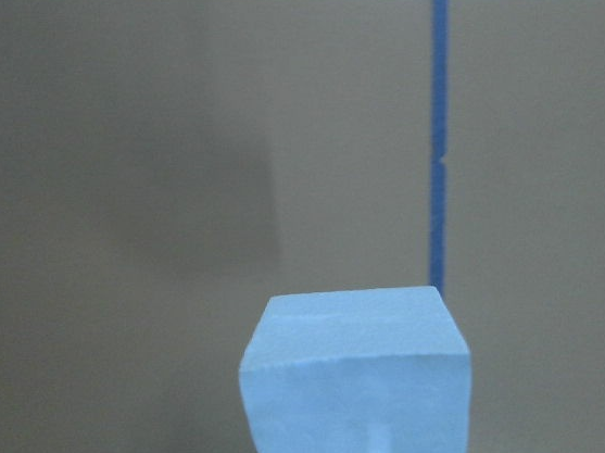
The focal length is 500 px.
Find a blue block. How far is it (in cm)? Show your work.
Location: (351, 374)
Opposite edges: (240, 371), (469, 371)
Span in the image = 469 - 240 = 229 px
Real span ≈ 6.5 cm
Depth = focal length × real span / span in the image = 500 × 6.5 / 229 = 14.2 cm
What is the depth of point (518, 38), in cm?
30.5
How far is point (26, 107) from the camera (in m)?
0.271
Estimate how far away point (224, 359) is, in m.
0.295
